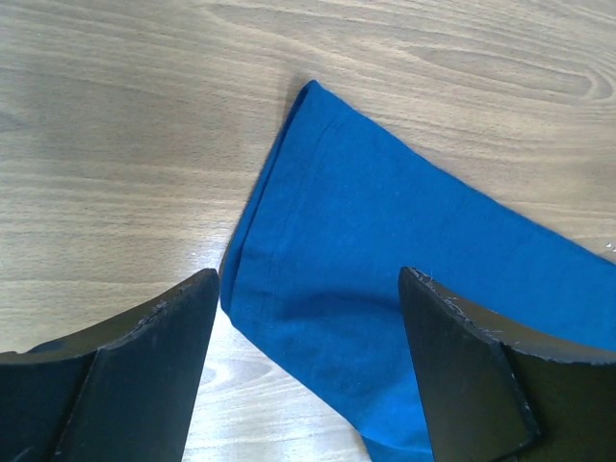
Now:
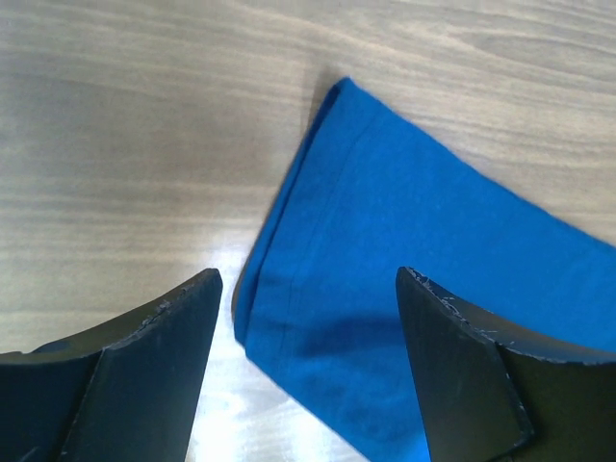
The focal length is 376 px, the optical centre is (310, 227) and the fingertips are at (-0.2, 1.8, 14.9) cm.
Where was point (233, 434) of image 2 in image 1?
[218, 403]
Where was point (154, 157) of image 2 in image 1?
[153, 145]
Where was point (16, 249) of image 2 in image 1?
[32, 223]
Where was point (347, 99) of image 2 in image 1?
[314, 98]
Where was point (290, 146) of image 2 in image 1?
[268, 138]
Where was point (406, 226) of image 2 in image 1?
[370, 210]
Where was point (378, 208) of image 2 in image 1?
[345, 193]
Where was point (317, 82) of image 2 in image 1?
[289, 85]
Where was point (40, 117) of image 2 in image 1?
[59, 110]
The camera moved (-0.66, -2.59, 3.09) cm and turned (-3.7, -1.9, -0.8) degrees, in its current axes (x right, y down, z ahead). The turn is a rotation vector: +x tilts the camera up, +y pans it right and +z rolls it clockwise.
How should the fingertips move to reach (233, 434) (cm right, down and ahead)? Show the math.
Match in image 1: (218, 403)
Lens distortion: small
With the camera's turn undone = (218, 403) rotated by (3.7, 1.9, 0.8) degrees = (231, 372)
Disparity in y = 372 - 434 = -62 px
Pixels from centre = 372 - 227 = 145 px
Depth = (focal length * move down - pixels from centre * move ahead) / disparity = (376 * (-2.59) - 145 * 3.09) / (-62) = (-973.84 - 448.05) / (-62) = -1421.89 / (-62) = 22.9 cm
Right of the camera ≈ -4.8 cm
Down from the camera ≈ 12.9 cm
Offset = (right, down, depth) - fingertips = (-4.8, 12.9, 22.9) - (-0.2, 1.8, 14.9) = (-4.6, 11.1, 8.0) cm
Is that point where the fingertips would close? no
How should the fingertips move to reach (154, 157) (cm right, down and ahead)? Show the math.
Match in image 1: (153, 145)
Lens distortion: small
With the camera's turn undone = (153, 145) rotated by (3.7, 1.9, 0.8) degrees = (166, 118)
Disparity in y = 118 - 157 = -39 px
Pixels from centre = 118 - 227 = -109 px
Depth = (focal length * move down - pixels from centre * move ahead) / disparity = (376 * (-2.59) - (-109) * 3.09) / (-39) = (-973.84 - (-336.81)) / (-39) = -637.03 / (-39) = 16.3 cm
Right of the camera = (x - centre x) * depth / focal length = (154 - 310) * 16.3 / 376 = -6.8 cm
Down from the camera = (y - centre y) * depth / focal length = (157 - 227) * 16.3 / 376 = -3.0 cm
Offset = (right, down, depth) - fingertips = (-6.8, -3.0, 16.3) - (-0.2, 1.8, 14.9) = (-6.6, -4.8, 1.4) cm
Is that point where the fingertips would close? no
